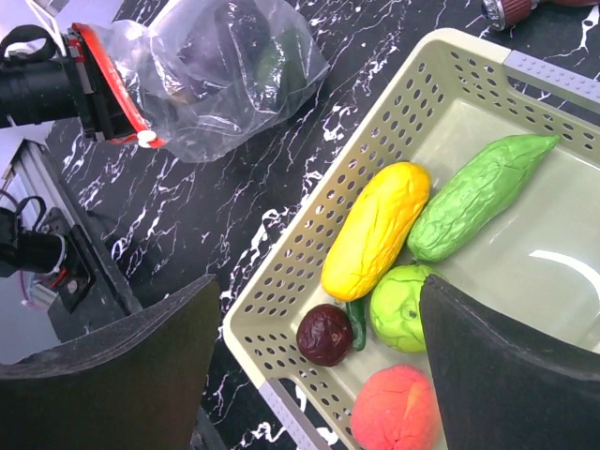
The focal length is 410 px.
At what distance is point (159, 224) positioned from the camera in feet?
1.81

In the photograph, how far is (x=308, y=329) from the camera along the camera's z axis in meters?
0.33

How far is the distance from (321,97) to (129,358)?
40.5cm

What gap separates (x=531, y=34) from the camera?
1.092ft

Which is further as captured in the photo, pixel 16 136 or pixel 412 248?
pixel 16 136

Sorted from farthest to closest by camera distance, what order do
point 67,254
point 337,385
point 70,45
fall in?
point 67,254 → point 70,45 → point 337,385

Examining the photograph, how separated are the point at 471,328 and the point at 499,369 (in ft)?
0.05

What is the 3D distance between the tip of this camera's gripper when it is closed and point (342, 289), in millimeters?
167

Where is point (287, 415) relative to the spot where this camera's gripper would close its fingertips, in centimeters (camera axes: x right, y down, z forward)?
(-1.6, 11.5, 13.9)

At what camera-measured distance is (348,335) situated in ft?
1.09

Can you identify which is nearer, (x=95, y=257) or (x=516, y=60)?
(x=516, y=60)

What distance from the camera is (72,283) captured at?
0.63 metres

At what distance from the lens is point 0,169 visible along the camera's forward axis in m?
0.84

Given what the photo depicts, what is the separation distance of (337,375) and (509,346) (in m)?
0.30

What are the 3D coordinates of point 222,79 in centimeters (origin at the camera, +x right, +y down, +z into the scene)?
(-8.0, -15.1, 42.8)

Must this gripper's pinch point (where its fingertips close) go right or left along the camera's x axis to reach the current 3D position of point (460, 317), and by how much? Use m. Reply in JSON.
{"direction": "right", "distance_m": 0.034}

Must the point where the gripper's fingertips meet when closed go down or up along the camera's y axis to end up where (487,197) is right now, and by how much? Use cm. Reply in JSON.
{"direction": "up", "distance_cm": 4.0}

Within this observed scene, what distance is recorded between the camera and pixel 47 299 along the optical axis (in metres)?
0.66

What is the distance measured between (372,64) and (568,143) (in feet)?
0.69

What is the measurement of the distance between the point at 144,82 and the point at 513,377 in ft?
1.40

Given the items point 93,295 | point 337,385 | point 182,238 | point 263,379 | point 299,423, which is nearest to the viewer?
point 299,423

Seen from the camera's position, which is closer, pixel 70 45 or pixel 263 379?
pixel 263 379

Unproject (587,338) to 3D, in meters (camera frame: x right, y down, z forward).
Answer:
(0.185, 0.073, 0.248)

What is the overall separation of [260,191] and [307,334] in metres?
0.19

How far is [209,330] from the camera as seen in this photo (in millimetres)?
136

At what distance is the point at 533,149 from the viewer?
277 millimetres

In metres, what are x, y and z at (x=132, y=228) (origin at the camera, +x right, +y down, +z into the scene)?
(-0.234, 0.005, 0.583)
